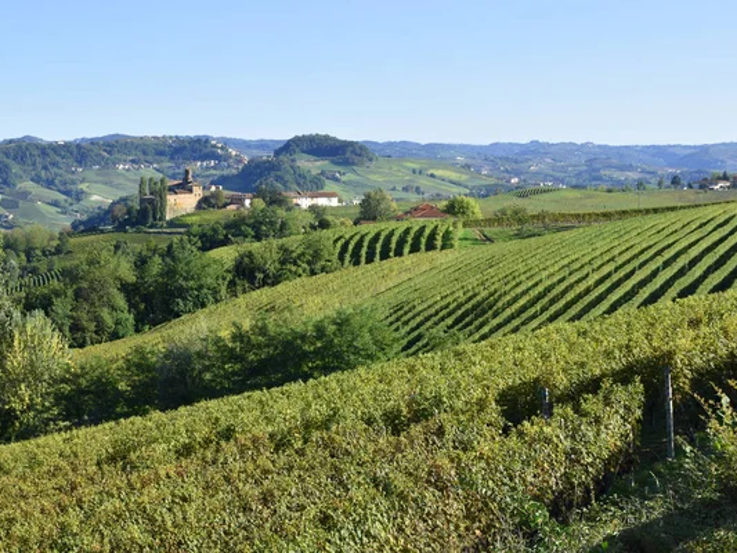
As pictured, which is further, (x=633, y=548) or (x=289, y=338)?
(x=289, y=338)

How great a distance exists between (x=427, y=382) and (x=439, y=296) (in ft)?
102

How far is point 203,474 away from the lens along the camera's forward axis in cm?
1482

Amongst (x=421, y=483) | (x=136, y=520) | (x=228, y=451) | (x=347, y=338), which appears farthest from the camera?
(x=347, y=338)

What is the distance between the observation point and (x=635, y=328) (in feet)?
68.9

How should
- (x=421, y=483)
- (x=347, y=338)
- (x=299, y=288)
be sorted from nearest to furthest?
1. (x=421, y=483)
2. (x=347, y=338)
3. (x=299, y=288)

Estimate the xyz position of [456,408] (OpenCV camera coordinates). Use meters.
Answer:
(1.96, 2.93, 15.49)

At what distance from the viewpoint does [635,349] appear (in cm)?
1629

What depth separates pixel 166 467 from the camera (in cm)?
1606

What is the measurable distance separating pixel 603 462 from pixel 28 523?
38.9ft

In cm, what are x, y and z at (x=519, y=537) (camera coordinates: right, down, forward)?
(202, 349, 935)

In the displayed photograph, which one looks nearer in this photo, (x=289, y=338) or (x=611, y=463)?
(x=611, y=463)

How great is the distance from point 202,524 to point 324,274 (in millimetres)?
67210

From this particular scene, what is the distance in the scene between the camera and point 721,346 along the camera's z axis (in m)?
14.7

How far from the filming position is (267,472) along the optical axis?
14.4 metres

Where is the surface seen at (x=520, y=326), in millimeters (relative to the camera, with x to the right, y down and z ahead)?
(8447, 2807, 38725)

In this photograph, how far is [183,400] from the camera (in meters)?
39.1

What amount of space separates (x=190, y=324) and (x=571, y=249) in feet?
112

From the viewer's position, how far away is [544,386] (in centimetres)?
1509

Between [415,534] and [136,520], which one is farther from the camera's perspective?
[136,520]

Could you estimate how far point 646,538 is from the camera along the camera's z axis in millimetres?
8825

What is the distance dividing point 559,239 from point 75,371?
41263mm

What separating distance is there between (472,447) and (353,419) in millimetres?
4764
